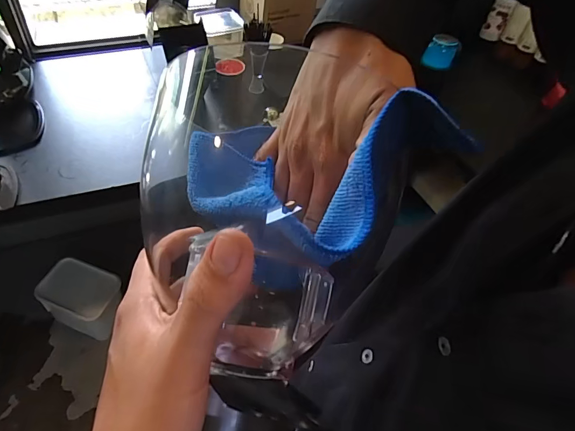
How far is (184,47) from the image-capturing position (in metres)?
0.858

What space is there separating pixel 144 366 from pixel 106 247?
1.987 meters

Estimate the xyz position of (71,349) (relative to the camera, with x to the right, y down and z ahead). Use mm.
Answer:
(-857, 533, 1411)

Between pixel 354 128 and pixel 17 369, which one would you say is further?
pixel 17 369

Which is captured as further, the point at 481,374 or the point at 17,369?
the point at 17,369

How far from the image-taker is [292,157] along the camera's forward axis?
269mm

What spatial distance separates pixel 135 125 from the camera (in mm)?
879

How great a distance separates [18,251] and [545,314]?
202.4 cm

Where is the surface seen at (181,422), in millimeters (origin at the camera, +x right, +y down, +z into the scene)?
(-47, 89, 162)

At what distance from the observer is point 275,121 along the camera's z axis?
1.046 metres

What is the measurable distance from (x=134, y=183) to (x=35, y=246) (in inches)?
51.81

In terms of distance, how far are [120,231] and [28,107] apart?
3.600 feet

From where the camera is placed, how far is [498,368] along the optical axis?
0.188 m

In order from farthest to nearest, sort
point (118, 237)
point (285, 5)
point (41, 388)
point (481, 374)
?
point (118, 237) > point (41, 388) > point (285, 5) > point (481, 374)

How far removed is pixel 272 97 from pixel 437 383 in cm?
96.2

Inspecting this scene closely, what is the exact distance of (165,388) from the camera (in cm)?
15.7

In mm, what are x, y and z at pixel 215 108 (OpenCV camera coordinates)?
(-207, -300, 1039)

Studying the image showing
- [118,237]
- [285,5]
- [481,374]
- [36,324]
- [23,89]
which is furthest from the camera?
[118,237]

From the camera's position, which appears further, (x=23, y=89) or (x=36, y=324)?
(x=36, y=324)

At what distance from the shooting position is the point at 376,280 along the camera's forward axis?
0.358 meters

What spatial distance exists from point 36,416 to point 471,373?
158.5 cm

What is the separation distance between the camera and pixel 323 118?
248mm

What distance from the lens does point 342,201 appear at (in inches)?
8.48
